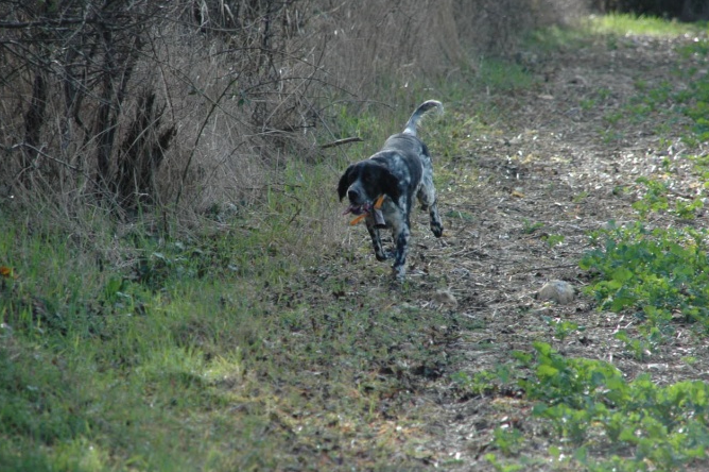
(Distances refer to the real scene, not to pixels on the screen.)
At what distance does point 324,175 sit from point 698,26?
82.0 ft

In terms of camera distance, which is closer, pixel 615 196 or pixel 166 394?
pixel 166 394

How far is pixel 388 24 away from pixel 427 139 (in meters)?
2.17

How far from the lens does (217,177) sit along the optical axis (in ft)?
43.3

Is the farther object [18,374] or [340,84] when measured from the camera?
[340,84]

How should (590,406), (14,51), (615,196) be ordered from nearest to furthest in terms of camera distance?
(590,406), (14,51), (615,196)

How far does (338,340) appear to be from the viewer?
31.9 ft

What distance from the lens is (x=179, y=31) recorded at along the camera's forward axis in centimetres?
1372

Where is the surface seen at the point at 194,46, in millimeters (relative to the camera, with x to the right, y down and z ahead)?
(-1264, -1500, 13919)

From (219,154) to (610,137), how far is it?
7.15 m

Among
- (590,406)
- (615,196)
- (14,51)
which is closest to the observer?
(590,406)

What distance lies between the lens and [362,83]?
59.2 feet

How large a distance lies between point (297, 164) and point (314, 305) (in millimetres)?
4453

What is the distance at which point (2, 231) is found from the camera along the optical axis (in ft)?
34.8

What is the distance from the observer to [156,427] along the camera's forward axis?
7.55 metres

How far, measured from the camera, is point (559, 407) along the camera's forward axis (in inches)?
308

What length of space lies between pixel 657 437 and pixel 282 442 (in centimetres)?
161

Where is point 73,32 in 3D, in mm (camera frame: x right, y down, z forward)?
(-1752, -1269, 10975)

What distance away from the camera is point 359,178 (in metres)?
11.3

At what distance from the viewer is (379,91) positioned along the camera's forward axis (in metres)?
18.5

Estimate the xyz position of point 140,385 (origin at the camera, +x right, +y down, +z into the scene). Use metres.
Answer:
(-1.00, 0.70, 8.22)

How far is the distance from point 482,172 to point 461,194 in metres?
1.31

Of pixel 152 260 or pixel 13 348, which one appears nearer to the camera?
pixel 13 348
